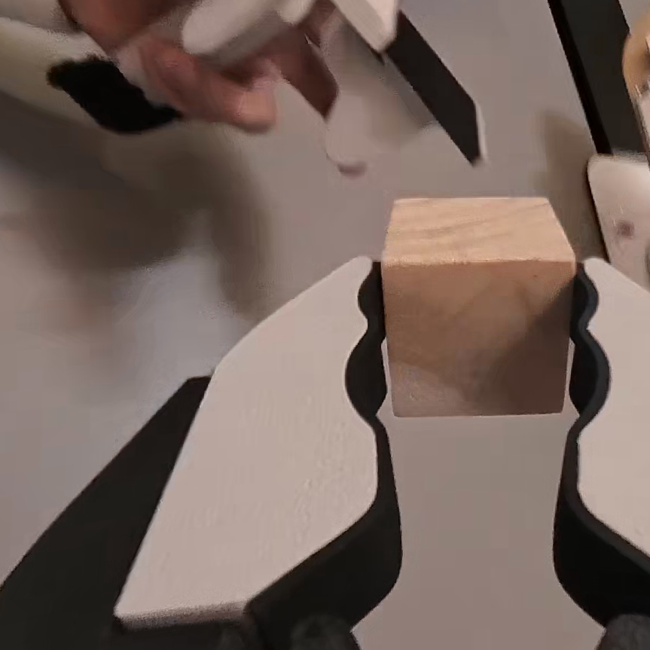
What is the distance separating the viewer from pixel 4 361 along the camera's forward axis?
29.9cm

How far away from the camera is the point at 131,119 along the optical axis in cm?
27.5

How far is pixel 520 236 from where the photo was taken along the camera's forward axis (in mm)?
120

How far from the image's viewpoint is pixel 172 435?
0.298 ft

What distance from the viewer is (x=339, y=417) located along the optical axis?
8.8cm

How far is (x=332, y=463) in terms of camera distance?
0.081 m
